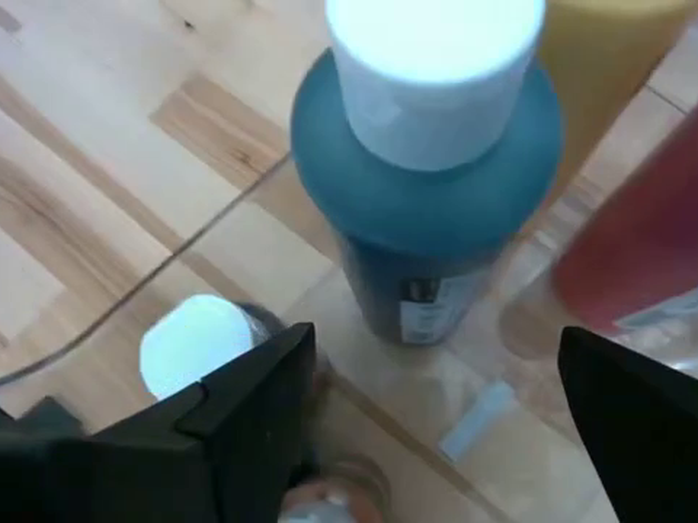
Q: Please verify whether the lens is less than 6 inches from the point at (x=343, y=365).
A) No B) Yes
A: A) No
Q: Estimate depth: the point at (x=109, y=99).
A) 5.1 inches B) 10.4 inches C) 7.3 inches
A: B) 10.4 inches
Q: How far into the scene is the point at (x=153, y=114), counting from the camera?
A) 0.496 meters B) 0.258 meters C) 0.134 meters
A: B) 0.258 meters
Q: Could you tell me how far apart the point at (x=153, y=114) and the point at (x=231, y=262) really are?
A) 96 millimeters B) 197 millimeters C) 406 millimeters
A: A) 96 millimeters
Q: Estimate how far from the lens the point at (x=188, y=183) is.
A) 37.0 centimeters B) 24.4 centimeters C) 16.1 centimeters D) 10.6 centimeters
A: B) 24.4 centimeters
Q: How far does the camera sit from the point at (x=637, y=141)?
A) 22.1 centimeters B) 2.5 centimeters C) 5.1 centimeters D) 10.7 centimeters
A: A) 22.1 centimeters
